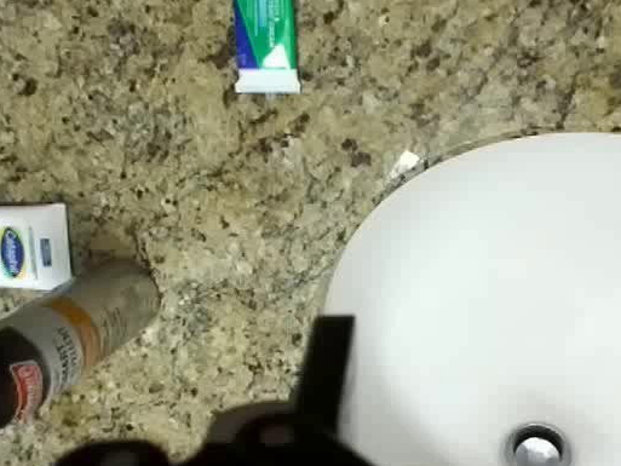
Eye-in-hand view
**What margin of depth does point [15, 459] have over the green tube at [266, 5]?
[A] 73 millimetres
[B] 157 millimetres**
B

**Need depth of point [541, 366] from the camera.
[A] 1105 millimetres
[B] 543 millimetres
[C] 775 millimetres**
B

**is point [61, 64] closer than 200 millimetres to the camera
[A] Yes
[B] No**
B

